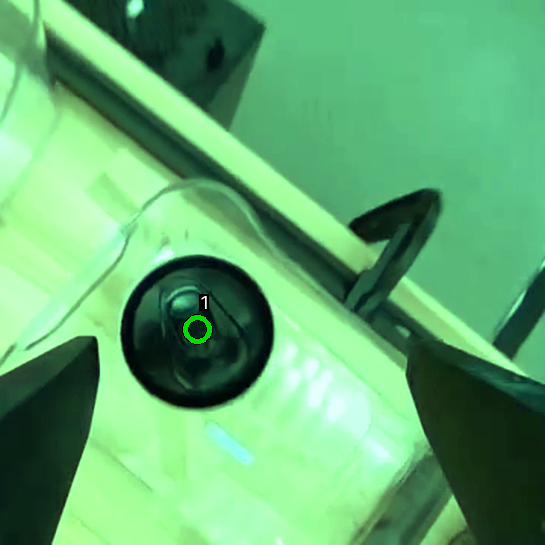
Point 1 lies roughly 65 mm from the fingertips.
